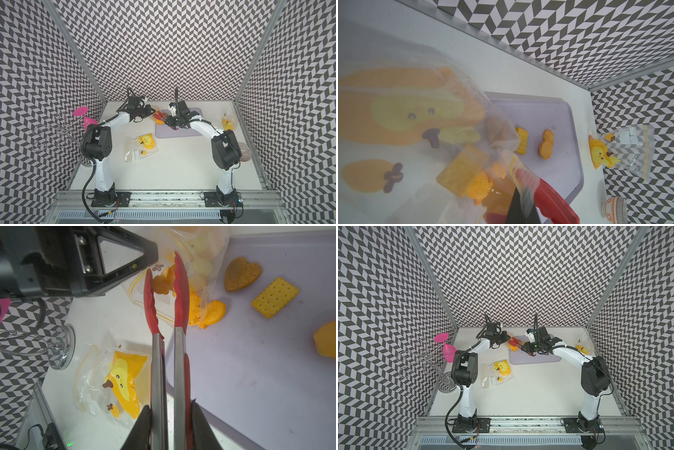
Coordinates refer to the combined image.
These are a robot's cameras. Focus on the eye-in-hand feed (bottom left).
Would the brown heart-shaped cookie seen at x=242, y=274 go between two walls 10 centimeters apart?
=> yes
How long would a straight line from the yellow cracker seen at x=274, y=297 to the brown heart-shaped cookie seen at x=242, y=274 be? Round it. Answer in a sentence.
=> distance from the yellow cracker seen at x=274, y=297 to the brown heart-shaped cookie seen at x=242, y=274 is roughly 5 centimeters
What's the distance to the yellow cracker seen at x=274, y=297 from the camera position? Round it. Answer in a sentence.
=> The depth of the yellow cracker seen at x=274, y=297 is 18 centimeters.
